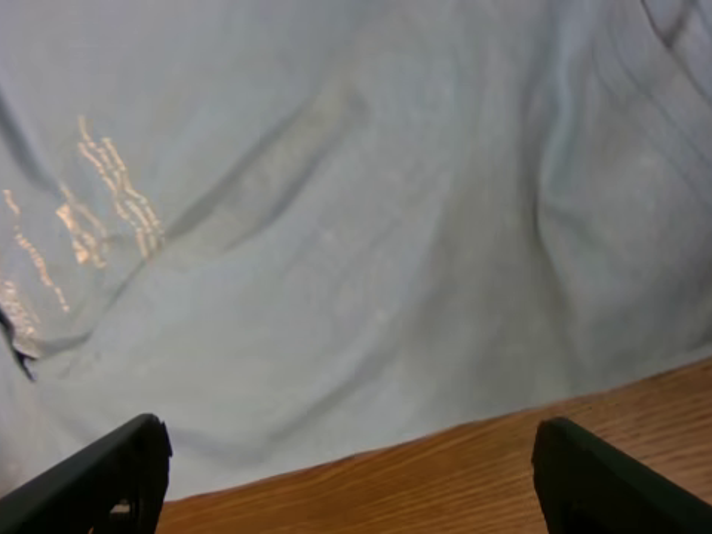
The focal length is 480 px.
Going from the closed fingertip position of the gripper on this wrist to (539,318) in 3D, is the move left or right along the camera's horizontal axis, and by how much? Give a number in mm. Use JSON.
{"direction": "right", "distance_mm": 65}

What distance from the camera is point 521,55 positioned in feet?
0.491

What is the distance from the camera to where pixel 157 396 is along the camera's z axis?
0.298 meters

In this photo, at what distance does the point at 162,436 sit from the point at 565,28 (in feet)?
0.498

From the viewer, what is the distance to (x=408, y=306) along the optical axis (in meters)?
0.194

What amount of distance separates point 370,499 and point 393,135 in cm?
17.1

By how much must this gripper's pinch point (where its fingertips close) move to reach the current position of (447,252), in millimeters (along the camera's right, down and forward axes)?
(35, -40, 85)

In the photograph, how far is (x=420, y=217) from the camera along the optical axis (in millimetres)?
181

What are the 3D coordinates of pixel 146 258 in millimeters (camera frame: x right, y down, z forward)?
(-118, -5, 269)

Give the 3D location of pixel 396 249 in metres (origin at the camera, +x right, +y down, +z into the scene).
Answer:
(0.016, -0.007, 0.190)

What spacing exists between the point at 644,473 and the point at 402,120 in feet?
0.449

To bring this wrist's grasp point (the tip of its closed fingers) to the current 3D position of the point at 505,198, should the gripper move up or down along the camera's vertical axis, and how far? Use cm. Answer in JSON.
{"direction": "up", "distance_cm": 5.8}

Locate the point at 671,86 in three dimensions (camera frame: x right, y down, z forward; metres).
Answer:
(0.088, -0.050, 0.133)

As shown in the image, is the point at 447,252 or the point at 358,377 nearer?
the point at 447,252

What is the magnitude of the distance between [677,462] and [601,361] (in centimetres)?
4.1

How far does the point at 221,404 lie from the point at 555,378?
179 millimetres

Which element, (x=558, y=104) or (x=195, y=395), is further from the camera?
(x=195, y=395)

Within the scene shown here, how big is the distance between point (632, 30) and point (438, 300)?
105mm

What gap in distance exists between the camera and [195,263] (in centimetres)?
25.0

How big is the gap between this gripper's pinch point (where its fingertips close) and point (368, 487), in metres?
0.156

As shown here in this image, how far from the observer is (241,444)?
268 millimetres

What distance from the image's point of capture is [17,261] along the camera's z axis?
345 mm

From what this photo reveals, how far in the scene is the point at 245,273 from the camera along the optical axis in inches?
9.21

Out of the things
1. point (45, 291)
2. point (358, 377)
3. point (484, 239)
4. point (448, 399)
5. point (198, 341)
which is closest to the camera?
point (484, 239)

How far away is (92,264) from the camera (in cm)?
29.7

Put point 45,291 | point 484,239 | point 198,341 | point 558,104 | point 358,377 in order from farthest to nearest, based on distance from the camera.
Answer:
point 45,291 → point 198,341 → point 358,377 → point 484,239 → point 558,104

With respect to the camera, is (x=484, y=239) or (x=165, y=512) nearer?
(x=484, y=239)
